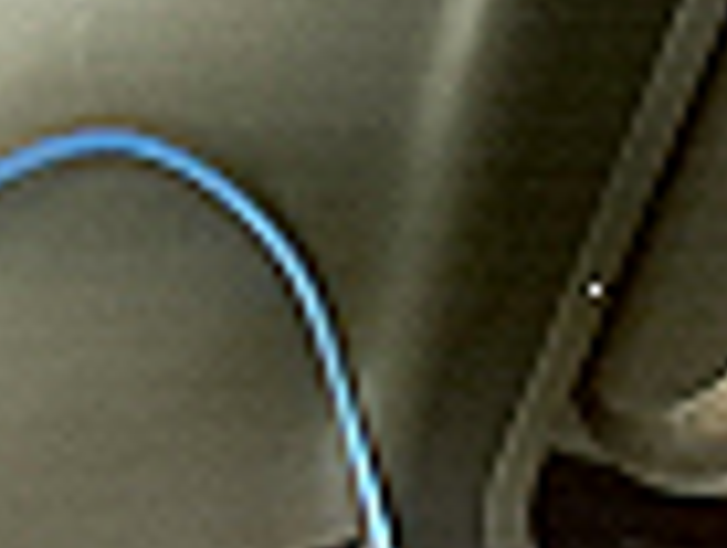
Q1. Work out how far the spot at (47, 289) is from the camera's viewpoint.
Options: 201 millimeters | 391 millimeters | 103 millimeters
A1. 201 millimeters

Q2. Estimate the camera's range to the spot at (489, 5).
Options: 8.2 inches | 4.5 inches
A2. 8.2 inches

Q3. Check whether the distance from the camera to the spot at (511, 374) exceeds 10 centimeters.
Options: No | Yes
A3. Yes

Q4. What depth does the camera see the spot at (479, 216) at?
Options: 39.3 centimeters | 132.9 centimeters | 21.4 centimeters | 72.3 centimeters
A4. 21.4 centimeters

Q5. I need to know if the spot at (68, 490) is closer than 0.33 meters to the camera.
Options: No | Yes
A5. Yes

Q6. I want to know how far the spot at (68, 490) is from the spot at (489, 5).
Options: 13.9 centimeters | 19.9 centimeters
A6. 13.9 centimeters

